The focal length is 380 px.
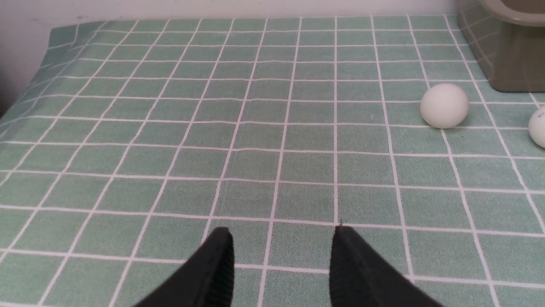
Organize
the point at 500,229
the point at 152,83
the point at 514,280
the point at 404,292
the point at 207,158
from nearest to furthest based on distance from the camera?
the point at 404,292 → the point at 514,280 → the point at 500,229 → the point at 207,158 → the point at 152,83

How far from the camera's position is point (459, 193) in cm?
30.4

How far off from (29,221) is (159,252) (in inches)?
4.48

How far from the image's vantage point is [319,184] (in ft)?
1.047

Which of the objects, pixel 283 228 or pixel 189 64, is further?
pixel 189 64

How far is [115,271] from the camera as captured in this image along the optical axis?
27.0cm

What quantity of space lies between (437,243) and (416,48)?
0.279m

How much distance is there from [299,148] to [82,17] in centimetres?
44.0

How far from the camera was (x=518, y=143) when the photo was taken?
1.116ft

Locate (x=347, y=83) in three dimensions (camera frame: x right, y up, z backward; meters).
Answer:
(0.081, 0.083, -0.423)

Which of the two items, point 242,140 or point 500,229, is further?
point 242,140

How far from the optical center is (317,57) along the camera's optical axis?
46.8 centimetres

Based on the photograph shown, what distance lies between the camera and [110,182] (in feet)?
1.093

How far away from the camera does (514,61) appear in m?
0.361

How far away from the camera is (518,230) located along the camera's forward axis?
0.908 feet

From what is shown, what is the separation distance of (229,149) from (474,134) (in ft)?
0.735

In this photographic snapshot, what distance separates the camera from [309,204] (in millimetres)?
304

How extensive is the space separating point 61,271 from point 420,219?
0.261 meters

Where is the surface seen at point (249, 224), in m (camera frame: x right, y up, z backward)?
(-0.018, -0.050, -0.294)

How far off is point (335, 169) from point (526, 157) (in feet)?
0.528

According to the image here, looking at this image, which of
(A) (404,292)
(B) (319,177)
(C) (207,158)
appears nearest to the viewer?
(A) (404,292)

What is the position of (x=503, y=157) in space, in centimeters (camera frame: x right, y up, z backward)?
(19.6, 0.1, -32.9)

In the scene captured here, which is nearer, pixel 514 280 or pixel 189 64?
pixel 514 280
